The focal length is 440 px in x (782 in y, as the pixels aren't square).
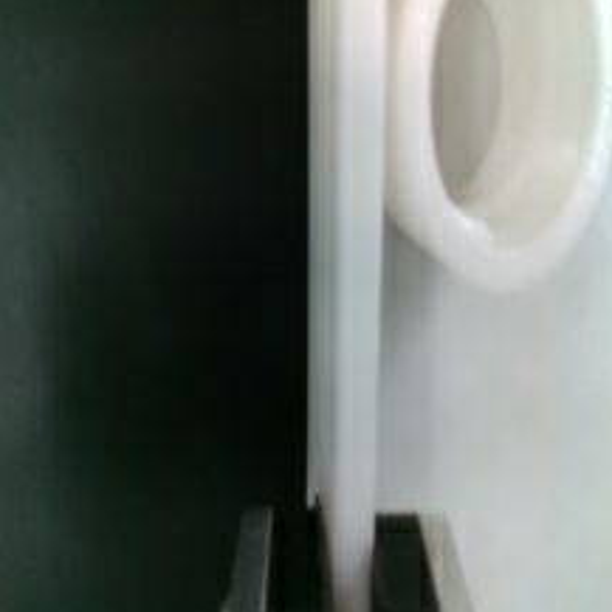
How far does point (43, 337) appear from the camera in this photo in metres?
0.110

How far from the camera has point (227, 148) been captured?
0.108 metres

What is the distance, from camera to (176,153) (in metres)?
0.107

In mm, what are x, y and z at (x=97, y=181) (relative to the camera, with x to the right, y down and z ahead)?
(-49, -17, 107)

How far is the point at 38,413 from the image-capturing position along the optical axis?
11.2 cm

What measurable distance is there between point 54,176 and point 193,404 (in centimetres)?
4.4

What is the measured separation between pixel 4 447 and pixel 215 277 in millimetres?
57

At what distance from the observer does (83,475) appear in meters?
0.115

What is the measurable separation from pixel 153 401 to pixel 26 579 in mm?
43

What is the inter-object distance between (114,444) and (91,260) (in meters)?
0.027

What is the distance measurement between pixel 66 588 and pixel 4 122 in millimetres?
67

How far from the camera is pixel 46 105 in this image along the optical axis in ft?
0.340

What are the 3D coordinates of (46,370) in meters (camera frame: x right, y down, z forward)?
(-0.064, 0.009, 0.111)

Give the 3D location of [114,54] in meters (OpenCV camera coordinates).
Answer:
(-0.044, -0.033, 0.103)

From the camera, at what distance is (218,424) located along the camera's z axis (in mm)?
116

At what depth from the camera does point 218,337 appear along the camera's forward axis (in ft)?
0.372

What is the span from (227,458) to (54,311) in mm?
46

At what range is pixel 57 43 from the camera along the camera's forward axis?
4.02 inches
